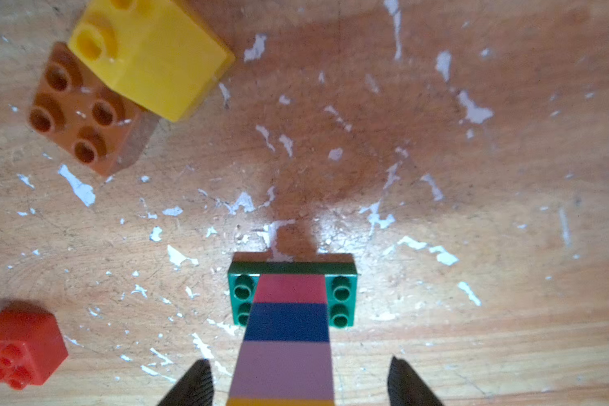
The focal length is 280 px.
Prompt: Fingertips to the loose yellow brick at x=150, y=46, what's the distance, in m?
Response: 0.108 meters

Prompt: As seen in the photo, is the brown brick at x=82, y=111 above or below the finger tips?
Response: above

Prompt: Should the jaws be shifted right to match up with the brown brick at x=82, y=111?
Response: no

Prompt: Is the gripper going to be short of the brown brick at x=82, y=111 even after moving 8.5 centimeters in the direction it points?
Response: no

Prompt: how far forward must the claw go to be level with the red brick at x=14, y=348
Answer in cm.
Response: 3.7 centimeters

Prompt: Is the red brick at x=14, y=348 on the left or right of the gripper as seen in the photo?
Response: left

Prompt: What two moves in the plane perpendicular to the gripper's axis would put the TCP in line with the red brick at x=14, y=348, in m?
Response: left: 0.149 meters, down: 0.036 meters

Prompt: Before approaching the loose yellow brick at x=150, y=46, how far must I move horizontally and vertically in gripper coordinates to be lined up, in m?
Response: left: 0.044 meters, up: 0.093 meters

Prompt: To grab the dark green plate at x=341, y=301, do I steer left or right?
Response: right

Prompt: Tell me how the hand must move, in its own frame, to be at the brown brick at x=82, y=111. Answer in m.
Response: left: 0.075 meters, up: 0.075 meters, forward: 0.040 meters

